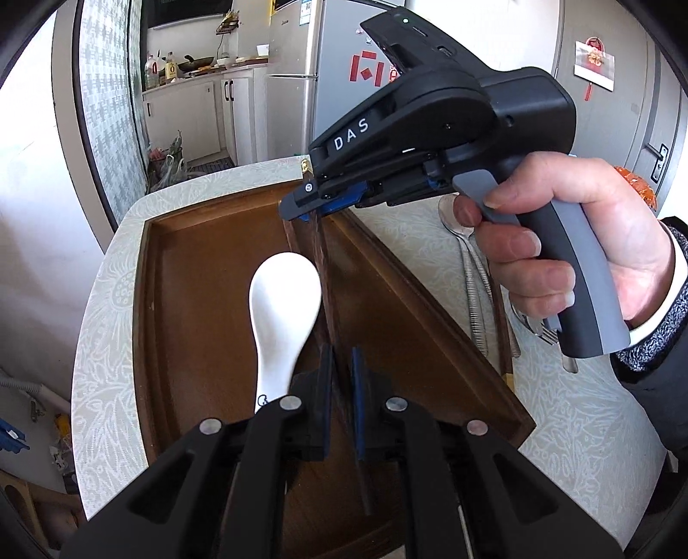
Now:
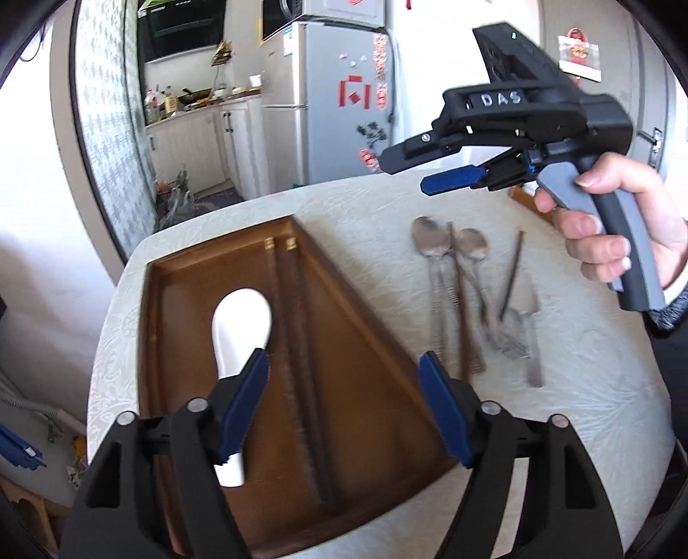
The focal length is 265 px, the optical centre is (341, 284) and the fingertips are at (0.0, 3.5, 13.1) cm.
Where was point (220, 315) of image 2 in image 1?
[258, 280]
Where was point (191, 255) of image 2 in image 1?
[197, 212]
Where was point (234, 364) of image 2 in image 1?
[276, 338]
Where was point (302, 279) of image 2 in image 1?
[325, 245]
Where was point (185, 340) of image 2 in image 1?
[191, 308]
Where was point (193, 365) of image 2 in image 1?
[203, 338]
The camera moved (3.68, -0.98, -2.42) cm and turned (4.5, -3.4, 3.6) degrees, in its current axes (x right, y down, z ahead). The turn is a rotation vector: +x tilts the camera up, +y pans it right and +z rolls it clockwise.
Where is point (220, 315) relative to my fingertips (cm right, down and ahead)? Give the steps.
Match in image 1: (258, 280)
Lens distortion: too large to triangulate
Estimated depth ≈ 17.5 cm
Right of the camera ≈ -8.7 cm
Down from the camera ≈ 2.2 cm
From the fingertips = (right, down, depth) − fingertips = (-8.7, 2.2, 17.5) − (0.0, 3.5, 13.1) = (-8.7, -1.3, 4.4) cm
Between the fingers? no
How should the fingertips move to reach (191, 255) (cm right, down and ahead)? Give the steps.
Match in image 1: (197, 212)
Lens distortion: too large to triangulate
Estimated depth ≈ 24.3 cm
Right of the camera ≈ -15.7 cm
Down from the camera ≈ -3.1 cm
From the fingertips = (right, down, depth) − fingertips = (-15.7, -3.1, 24.3) − (0.0, 3.5, 13.1) = (-15.7, -6.6, 11.2) cm
Between the fingers? no
